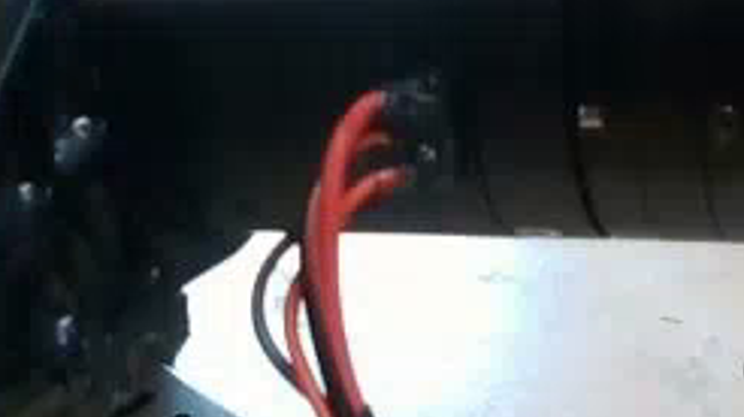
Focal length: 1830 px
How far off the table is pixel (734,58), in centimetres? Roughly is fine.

Roughly 30 centimeters.

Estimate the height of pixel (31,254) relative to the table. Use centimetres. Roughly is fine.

Roughly 28 centimeters.

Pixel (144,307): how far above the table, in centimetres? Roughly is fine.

Roughly 26 centimeters.

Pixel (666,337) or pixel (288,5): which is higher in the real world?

Pixel (288,5).

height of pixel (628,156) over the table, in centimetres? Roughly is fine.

Roughly 29 centimeters.

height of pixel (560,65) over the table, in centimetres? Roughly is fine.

Roughly 30 centimeters.

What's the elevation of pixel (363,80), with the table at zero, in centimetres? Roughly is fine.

Roughly 29 centimeters.

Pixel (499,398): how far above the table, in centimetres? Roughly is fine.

Roughly 0 centimeters.

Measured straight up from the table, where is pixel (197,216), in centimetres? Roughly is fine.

Roughly 27 centimeters.

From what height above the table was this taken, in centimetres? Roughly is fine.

Roughly 38 centimeters.

